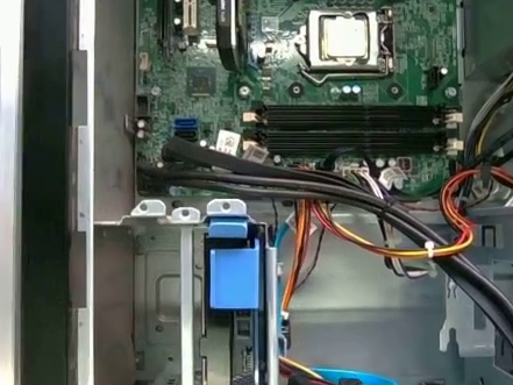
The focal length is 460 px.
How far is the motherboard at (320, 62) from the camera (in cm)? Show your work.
Physical size: about 24.3 cm
Opposite edges: (137, 62), (457, 62)
Size in pixels = 457 - 137 = 320 px
Depth = focal length * physical size / size in pixels = 460 * 24.3 / 320 = 34.9 cm
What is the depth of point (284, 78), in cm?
34.7
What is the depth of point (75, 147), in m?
0.190
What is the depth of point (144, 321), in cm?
34.9
